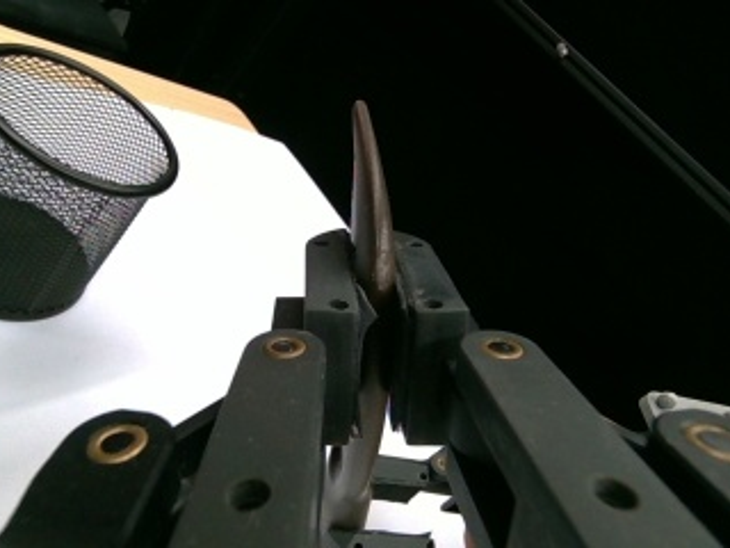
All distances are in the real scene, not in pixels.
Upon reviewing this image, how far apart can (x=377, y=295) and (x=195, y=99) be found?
22.37 inches

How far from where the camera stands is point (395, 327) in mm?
95

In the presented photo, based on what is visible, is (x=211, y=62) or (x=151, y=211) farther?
(x=211, y=62)

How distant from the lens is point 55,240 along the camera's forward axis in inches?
8.05

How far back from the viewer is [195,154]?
18.13 inches

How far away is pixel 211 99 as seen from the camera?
615 mm

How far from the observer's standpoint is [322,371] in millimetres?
71

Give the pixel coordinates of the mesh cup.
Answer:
(35,183)

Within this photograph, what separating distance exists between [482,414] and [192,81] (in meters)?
1.61

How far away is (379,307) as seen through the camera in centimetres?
9.6

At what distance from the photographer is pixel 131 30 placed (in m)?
1.16

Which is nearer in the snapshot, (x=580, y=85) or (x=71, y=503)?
(x=71, y=503)

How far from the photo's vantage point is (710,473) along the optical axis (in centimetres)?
5.7

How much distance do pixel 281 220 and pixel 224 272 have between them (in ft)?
0.45

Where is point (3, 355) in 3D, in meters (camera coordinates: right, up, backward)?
(-0.167, -0.038, -0.216)

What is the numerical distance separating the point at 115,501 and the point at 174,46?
1576 millimetres

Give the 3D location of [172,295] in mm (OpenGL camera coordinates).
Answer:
(-128, -14, -320)

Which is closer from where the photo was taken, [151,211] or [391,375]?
[391,375]
